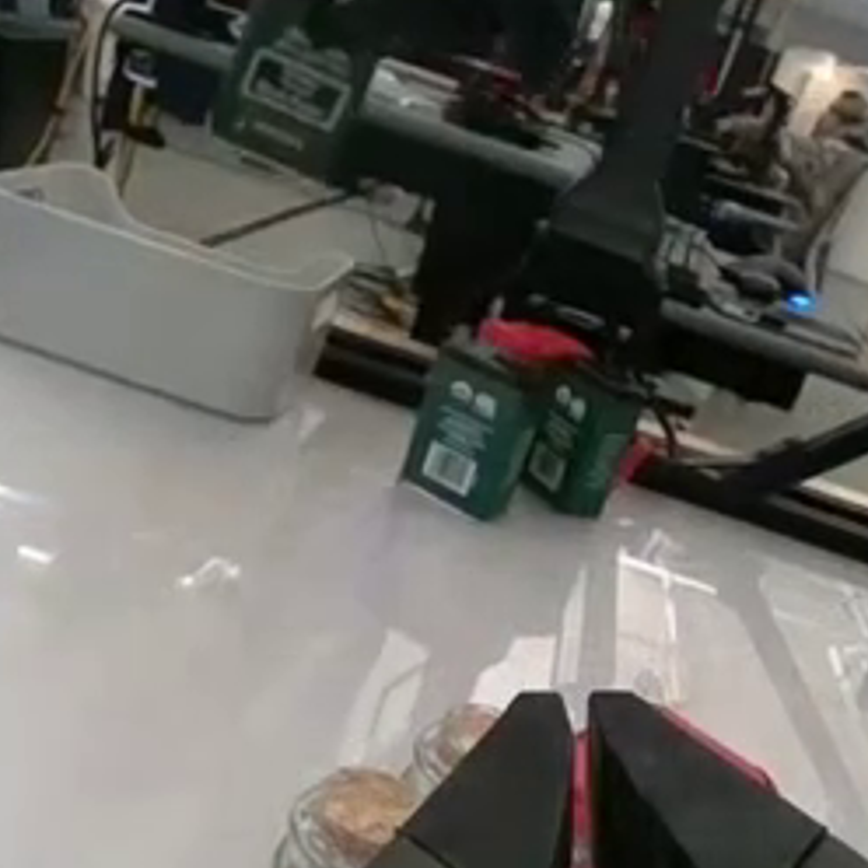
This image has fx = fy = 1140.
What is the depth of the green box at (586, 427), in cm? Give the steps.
Physical span ≈ 7.7 cm
Opposite edges: (552, 503), (607, 382)
Span in pixels = √((607 - 552)² + (503 - 382)²) = 133 px
Distance = focal length · physical span / span in pixels = 1140 · 7.7 / 133 = 66.0 cm
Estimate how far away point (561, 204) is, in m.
0.678
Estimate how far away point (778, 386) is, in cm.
105.6
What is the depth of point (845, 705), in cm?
54.5
